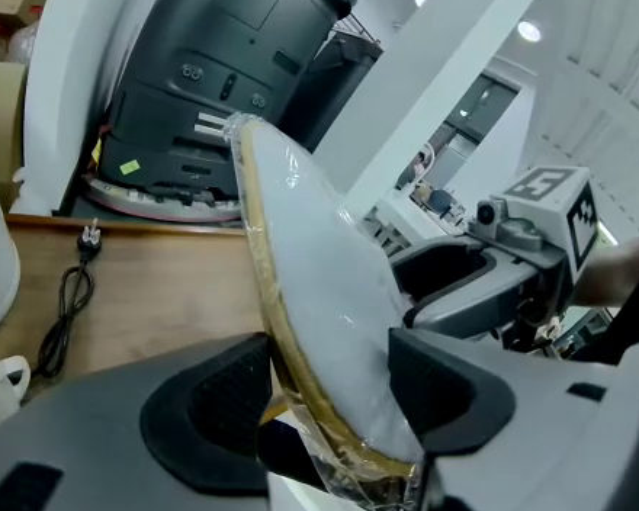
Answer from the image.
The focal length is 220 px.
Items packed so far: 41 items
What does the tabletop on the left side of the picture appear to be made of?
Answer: Wood or wood-effect board
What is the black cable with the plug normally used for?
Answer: Supplying electrical power
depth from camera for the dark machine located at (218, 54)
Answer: around 0.429 m
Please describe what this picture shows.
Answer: A gripper holds a round, white, plastic-wrapped object with a tan edge near a wooden surface on which a black power cable lies, with a large dark machine and a bright white interior in the background.
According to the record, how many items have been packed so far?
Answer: A total of 41 items have been packed so far.
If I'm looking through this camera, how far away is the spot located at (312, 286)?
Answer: around 0.101 m
